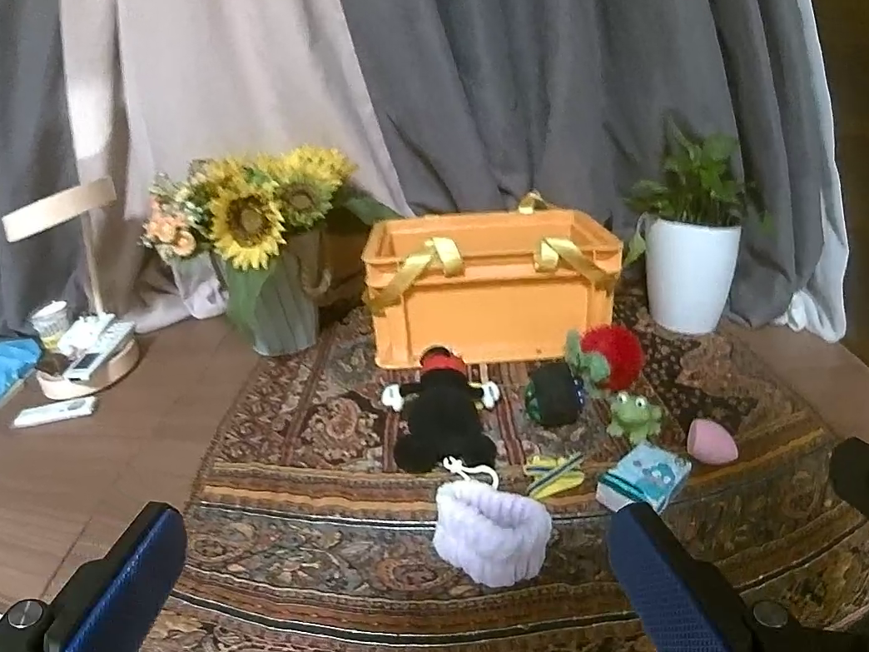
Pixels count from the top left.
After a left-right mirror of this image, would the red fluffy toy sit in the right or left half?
left
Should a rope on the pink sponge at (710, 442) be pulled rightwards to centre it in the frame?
no
